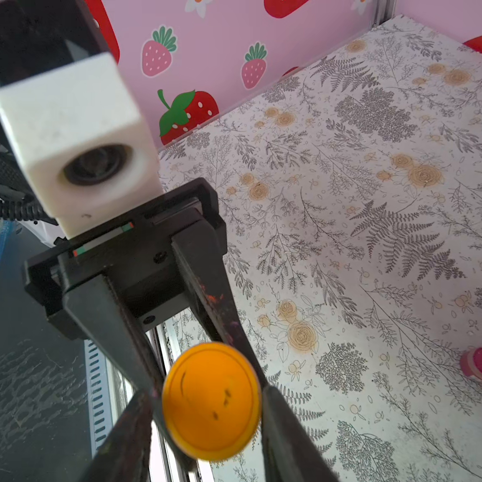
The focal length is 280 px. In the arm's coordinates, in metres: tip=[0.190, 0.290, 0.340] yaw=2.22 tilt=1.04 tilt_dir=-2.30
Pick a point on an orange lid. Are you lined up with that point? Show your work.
Orange lid: at (211, 407)
Where the gripper would land if lowered vertically: (206, 406)
Error right in the image ≈ 0.005 m
Error up in the image ≈ -0.001 m
Image right, in the arm's axes = (cos(yaw), sin(yaw)) = (cos(2.22), sin(2.22)) = (-0.605, 0.797)
Image up, in the arm's axes = (-sin(yaw), cos(yaw)) = (-0.797, -0.605)
Move = error right * image right + error up * image up = 0.005 * (-0.605, 0.797) + (-0.001) * (-0.797, -0.605) = (-0.002, 0.005) m
Target = tip + move = (0.190, 0.290) + (-0.002, 0.005) = (0.188, 0.295) m
Distance to move = sqrt((-0.002)^2 + 0.005^2) = 0.005 m
Lined up (within 0.02 m)? 0.005 < 0.02, so yes
